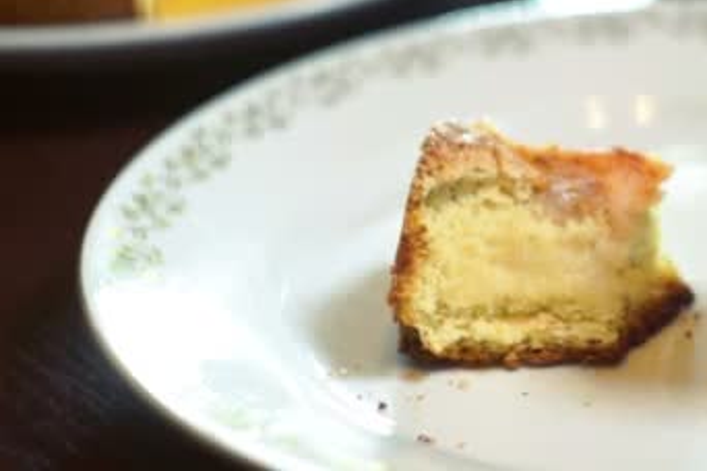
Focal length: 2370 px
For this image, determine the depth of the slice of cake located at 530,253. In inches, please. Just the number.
18.2
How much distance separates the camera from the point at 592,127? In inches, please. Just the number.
21.3
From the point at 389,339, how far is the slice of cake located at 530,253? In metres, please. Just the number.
0.032
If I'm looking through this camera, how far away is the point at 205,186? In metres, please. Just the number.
0.500
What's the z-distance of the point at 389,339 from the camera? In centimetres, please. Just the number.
46.1
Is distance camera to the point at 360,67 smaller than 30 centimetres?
Nope
